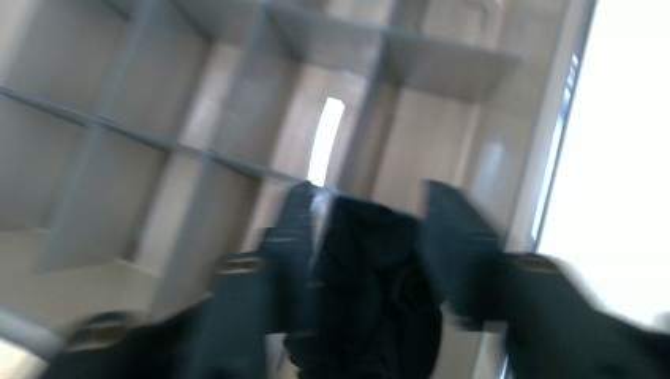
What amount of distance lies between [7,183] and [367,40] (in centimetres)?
20.8

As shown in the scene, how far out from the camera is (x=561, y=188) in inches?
7.23

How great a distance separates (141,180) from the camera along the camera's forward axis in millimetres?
199

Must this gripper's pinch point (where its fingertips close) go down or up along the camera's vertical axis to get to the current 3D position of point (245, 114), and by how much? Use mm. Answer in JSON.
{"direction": "up", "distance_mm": 45}

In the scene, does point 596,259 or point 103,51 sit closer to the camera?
point 596,259

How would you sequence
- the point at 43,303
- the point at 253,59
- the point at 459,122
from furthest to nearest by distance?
the point at 459,122, the point at 253,59, the point at 43,303

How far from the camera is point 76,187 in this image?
6.34 inches

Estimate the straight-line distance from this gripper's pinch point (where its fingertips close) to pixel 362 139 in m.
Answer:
0.09

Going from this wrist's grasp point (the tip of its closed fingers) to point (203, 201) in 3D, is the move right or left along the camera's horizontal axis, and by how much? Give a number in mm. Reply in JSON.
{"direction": "left", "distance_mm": 70}

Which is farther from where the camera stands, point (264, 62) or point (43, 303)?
point (264, 62)

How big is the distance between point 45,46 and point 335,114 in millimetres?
161

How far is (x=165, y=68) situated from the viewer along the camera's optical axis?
192 millimetres

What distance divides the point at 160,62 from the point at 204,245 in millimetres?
104

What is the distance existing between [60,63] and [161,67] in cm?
5.9

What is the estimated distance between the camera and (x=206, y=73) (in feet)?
0.71

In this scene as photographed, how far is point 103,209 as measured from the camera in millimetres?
179

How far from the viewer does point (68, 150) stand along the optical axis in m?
0.21

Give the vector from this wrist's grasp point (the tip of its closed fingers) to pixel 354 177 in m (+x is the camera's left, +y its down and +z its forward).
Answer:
(-0.001, -0.014, 0.079)

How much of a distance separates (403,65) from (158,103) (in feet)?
0.45

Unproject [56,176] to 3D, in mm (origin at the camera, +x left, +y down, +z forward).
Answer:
(171, -8, 209)

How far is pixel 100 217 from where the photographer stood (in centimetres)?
17.9

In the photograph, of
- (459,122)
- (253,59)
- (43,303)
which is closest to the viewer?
(43,303)

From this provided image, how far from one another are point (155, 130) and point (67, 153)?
0.216 feet

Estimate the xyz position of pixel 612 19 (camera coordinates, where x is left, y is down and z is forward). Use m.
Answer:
(-0.158, -0.097, 0.195)

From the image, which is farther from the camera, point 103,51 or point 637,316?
point 103,51

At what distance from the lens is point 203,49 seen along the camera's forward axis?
0.705 ft

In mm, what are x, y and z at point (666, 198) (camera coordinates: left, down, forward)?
(-173, 4, 178)
